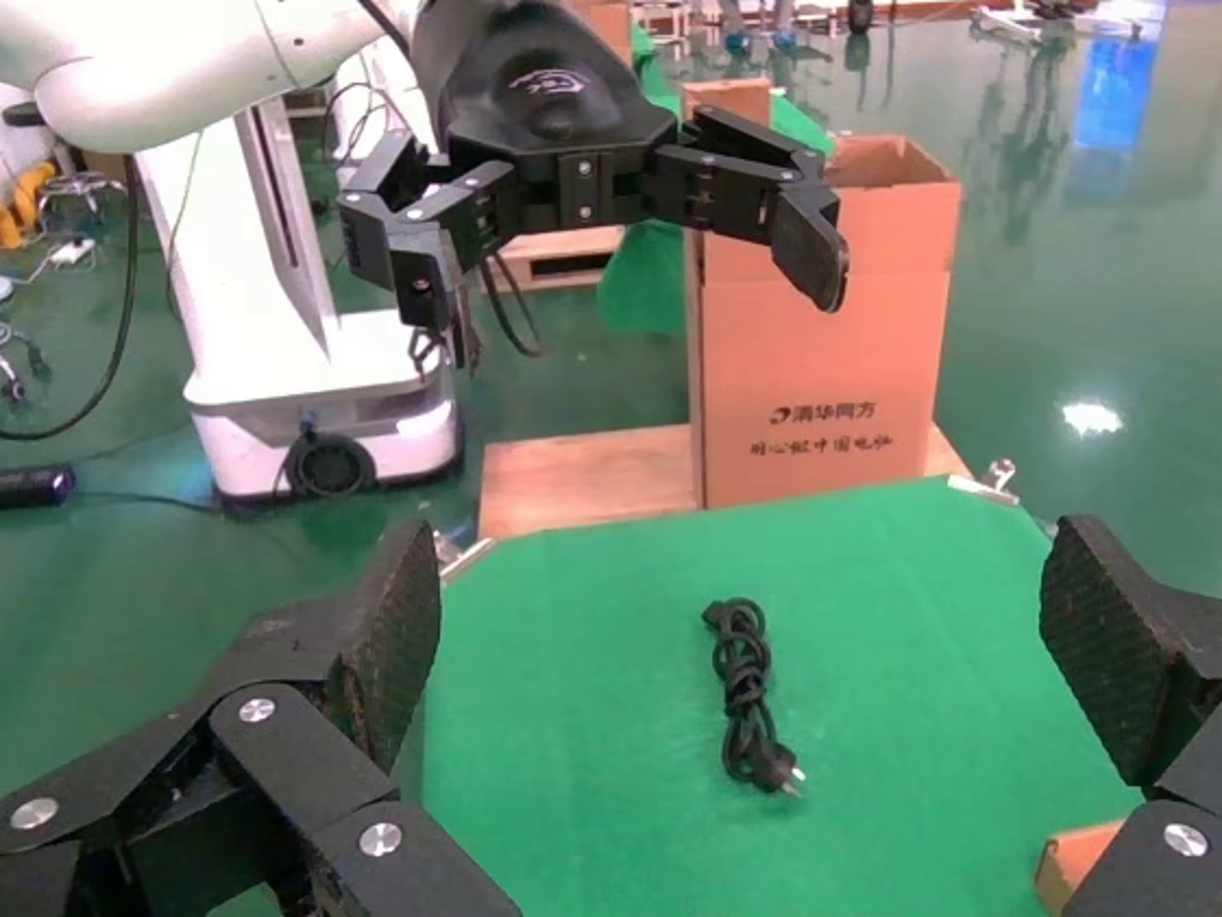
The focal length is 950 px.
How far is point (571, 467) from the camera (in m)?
2.372
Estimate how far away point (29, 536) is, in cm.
237.8
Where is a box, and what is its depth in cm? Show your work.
Pixel: (811, 380)
Endpoints: (688, 324), (943, 317)
Span in the image = sqrt((943 - 688)^2 + (324 - 317)^2) = 255 px
True span ≈ 43.9 cm
Distance = focal length * true span / span in the image = 950 * 43.9 / 255 = 163.5 cm
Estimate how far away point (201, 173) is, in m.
1.950
